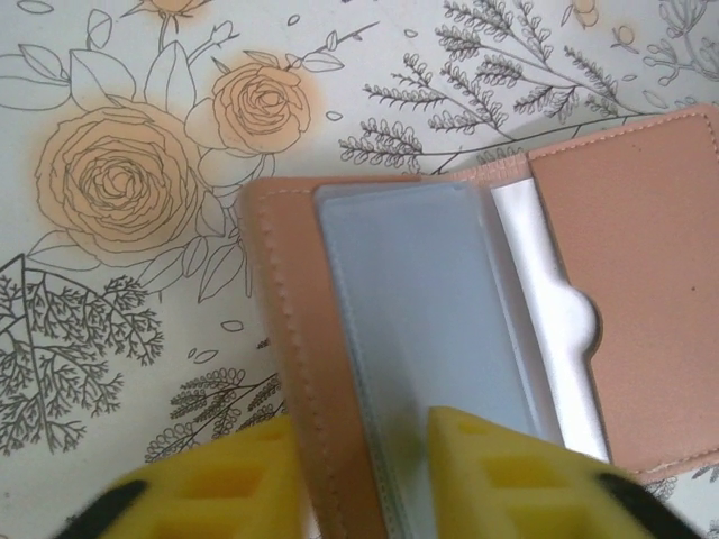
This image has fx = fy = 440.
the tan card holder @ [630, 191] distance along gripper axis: 2.2 inches.
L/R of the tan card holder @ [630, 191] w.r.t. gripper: Right.
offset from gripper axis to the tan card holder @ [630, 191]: 3.0 inches right, then 1.4 inches up.
